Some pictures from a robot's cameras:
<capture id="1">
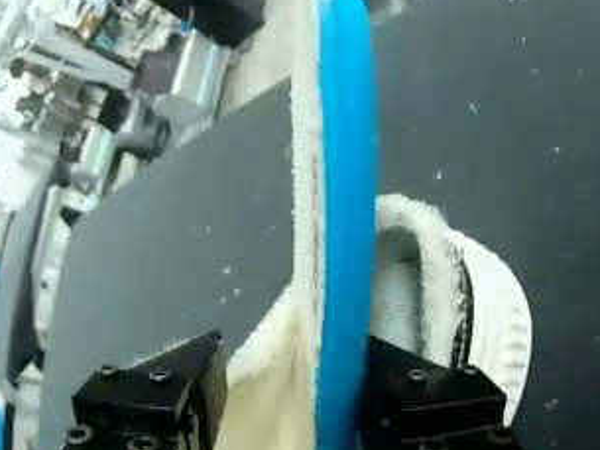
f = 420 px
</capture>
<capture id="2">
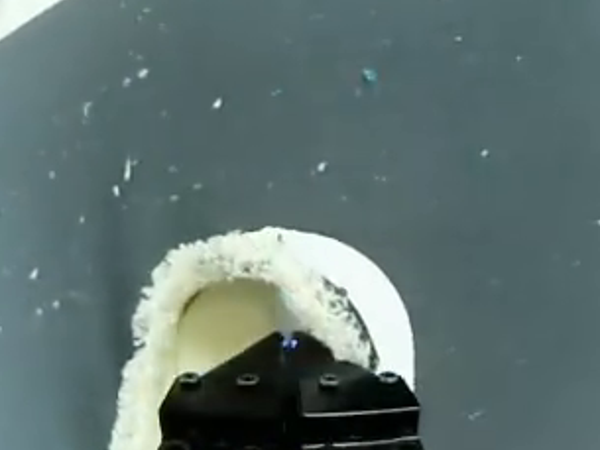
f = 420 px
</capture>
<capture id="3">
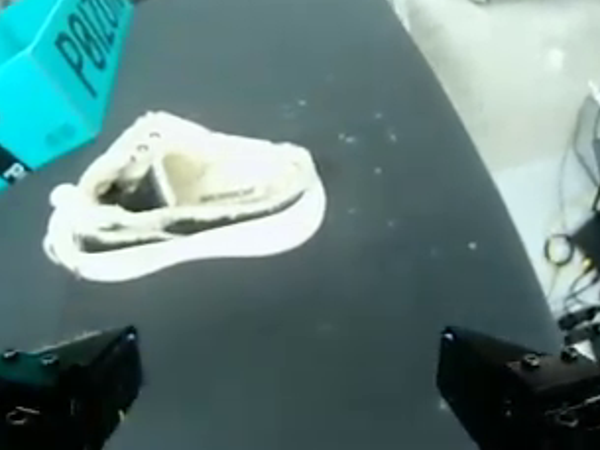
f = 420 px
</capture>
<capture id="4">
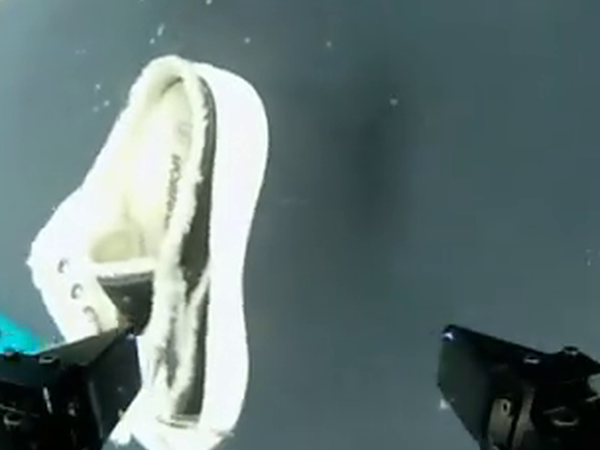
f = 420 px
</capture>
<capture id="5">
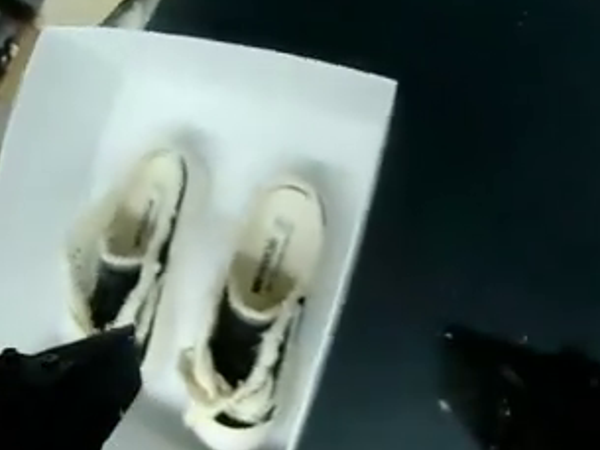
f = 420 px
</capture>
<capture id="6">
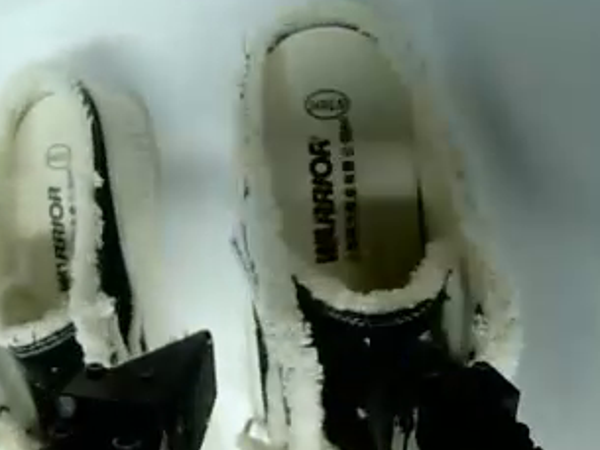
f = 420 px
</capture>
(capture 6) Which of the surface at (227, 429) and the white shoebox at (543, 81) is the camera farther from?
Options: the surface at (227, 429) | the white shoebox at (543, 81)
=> the surface at (227, 429)
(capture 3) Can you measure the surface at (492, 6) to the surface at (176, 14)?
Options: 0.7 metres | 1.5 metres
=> 1.5 metres
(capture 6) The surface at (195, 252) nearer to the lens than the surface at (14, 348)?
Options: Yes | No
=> No
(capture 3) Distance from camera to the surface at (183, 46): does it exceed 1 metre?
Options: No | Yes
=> No
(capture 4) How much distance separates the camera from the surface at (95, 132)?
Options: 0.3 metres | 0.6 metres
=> 0.3 metres
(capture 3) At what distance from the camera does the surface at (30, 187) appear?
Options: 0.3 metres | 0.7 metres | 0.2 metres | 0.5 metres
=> 0.5 metres
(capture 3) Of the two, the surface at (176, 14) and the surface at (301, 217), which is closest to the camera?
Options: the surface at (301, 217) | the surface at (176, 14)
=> the surface at (301, 217)
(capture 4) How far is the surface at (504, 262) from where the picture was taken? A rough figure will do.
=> 0.2 metres.
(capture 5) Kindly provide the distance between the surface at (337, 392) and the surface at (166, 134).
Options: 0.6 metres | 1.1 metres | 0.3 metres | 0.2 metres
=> 0.3 metres
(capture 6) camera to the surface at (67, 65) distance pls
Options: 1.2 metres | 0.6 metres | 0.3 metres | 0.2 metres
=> 0.2 metres
